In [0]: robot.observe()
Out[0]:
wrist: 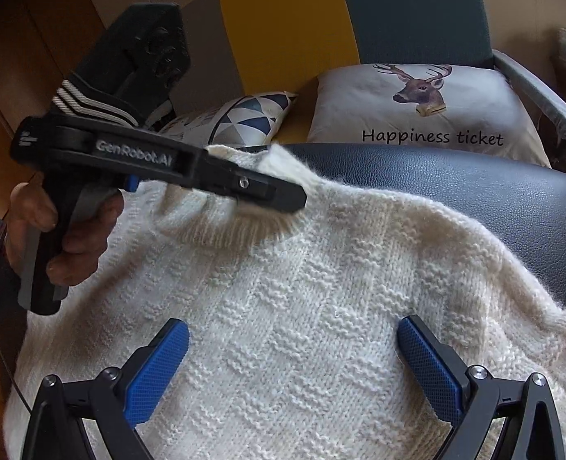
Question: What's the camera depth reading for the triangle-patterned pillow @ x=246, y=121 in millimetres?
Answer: Around 593 mm

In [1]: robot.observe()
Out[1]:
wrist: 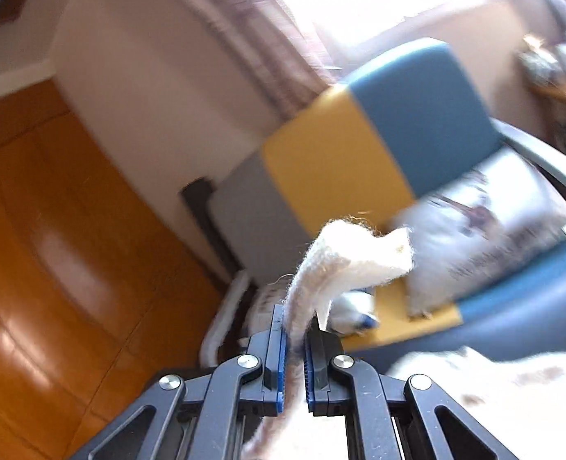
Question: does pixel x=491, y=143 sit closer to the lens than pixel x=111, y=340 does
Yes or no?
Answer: Yes

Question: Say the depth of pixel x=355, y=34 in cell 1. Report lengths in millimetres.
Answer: Around 804 mm

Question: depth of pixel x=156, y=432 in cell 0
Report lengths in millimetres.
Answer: Around 105 mm

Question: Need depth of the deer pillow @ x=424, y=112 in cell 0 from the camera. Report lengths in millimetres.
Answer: Around 400 mm

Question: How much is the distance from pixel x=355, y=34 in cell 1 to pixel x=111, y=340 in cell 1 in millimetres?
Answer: Around 1709 mm

